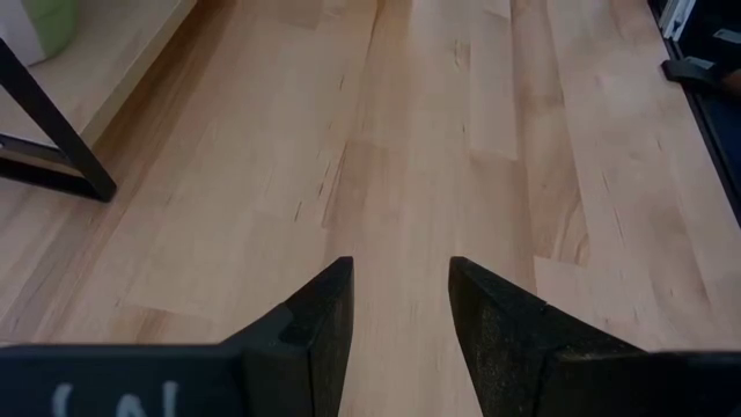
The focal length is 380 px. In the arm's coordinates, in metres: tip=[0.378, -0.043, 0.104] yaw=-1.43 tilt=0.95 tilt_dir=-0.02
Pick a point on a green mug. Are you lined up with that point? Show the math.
Green mug: at (37, 21)
Where the gripper would land, going straight down: (348, 358)
Error right in the image ≈ -0.166 m
Error up in the image ≈ 0.128 m
Image right, in the arm's axes = (cos(yaw), sin(yaw)) = (cos(-1.43), sin(-1.43)) = (0.140, -0.990)
Image up, in the arm's axes = (-sin(yaw), cos(yaw)) = (0.990, 0.140)
Move = error right * image right + error up * image up = -0.166 * (0.140, -0.990) + 0.128 * (0.990, 0.140) = (0.103, 0.182) m
Goal = tip + move = (0.378, -0.043) + (0.103, 0.182) = (0.481, 0.139) m
Length of the move = sqrt(0.103^2 + 0.182^2) = 0.209 m
Lined up (within 0.02 m)? 0.209 >= 0.02, so no
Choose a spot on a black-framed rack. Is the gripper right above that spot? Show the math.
Black-framed rack: at (94, 185)
Where the gripper would land, going straight down: (348, 358)
Error right in the image ≈ -0.141 m
Error up in the image ≈ 0.074 m
Image right, in the arm's axes = (cos(yaw), sin(yaw)) = (cos(-1.43), sin(-1.43)) = (0.140, -0.990)
Image up, in the arm's axes = (-sin(yaw), cos(yaw)) = (0.990, 0.140)
Move = error right * image right + error up * image up = -0.141 * (0.140, -0.990) + 0.074 * (0.990, 0.140) = (0.054, 0.150) m
Goal = tip + move = (0.378, -0.043) + (0.054, 0.150) = (0.432, 0.107) m
Length of the move = sqrt(0.054^2 + 0.150^2) = 0.159 m
Lined up (within 0.02 m)? 0.159 >= 0.02, so no
